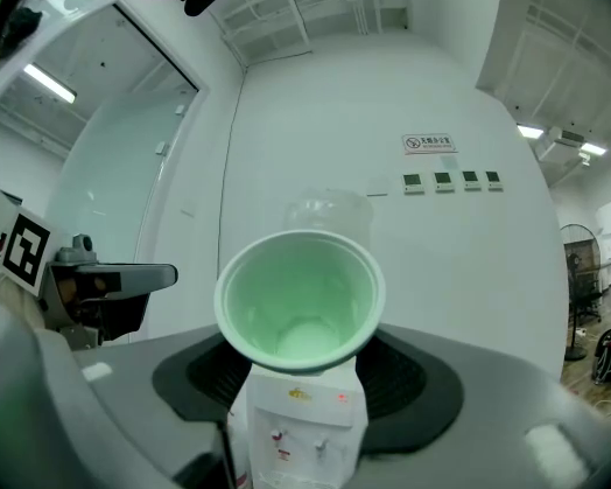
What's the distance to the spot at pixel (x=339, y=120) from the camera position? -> 82.6 cm
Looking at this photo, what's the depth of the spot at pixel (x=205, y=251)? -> 85.9 cm
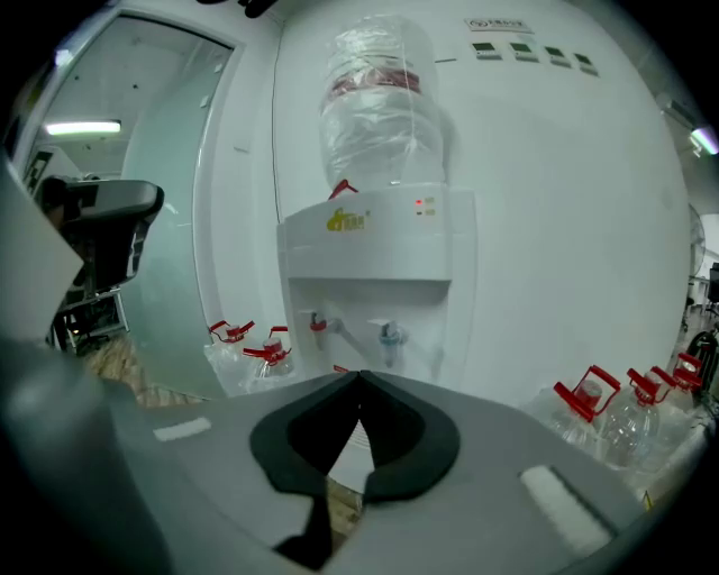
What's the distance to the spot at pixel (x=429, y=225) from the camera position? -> 16.6 cm
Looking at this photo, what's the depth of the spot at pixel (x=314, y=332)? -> 28.4 cm
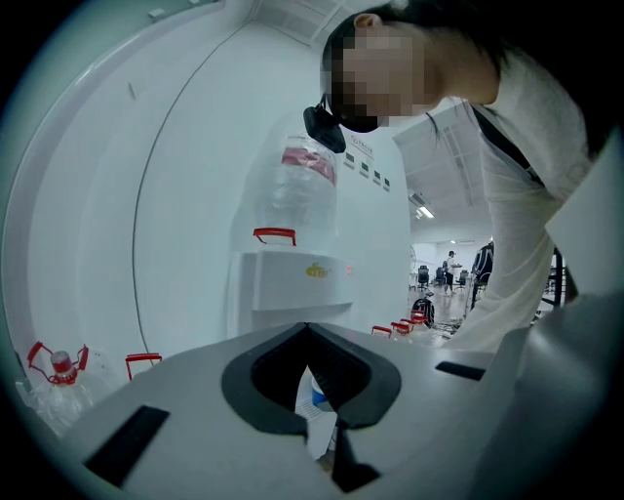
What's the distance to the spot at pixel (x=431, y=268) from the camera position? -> 504.3 cm
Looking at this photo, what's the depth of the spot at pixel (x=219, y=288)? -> 42.5 cm
